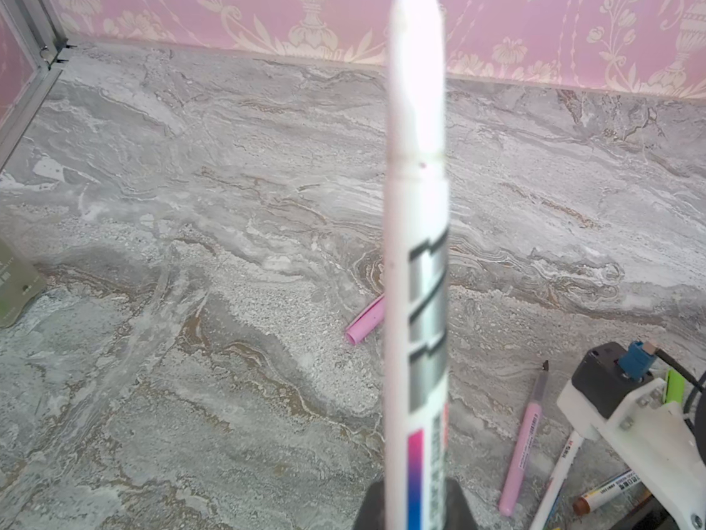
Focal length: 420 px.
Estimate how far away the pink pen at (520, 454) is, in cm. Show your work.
Actual size ≈ 12.0 cm
Edges: (503, 514), (548, 361)
Apparent size = sqrt((548 - 503)^2 + (514 - 361)^2) = 159 px
Distance = focal length * actual size / apparent size = 420 * 12.0 / 159 = 31.7 cm
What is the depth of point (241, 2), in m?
0.530
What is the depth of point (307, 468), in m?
0.294
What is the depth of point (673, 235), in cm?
49.2
